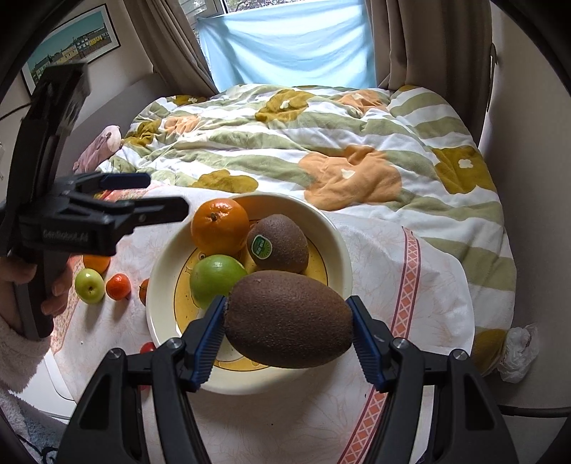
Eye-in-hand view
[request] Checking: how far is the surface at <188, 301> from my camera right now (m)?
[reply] 0.210 m
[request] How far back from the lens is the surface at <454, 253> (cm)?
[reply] 32.9 cm
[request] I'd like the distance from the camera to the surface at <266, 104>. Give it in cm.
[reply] 81.6 cm
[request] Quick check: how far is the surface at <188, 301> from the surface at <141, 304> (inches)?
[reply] 3.2 in
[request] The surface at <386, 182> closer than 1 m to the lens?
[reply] yes
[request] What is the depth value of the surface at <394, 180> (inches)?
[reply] 18.4 in
